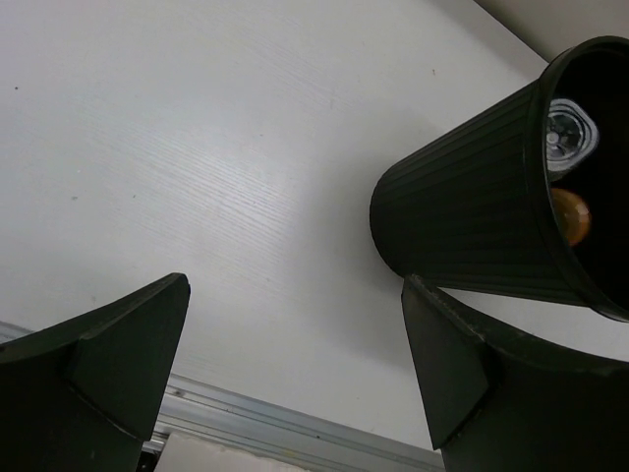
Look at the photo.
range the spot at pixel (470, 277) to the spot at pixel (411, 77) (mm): 344
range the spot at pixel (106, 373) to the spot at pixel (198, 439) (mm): 378
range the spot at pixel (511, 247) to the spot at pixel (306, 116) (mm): 304
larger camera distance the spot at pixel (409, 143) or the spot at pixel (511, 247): spot at pixel (409, 143)
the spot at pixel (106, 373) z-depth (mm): 92
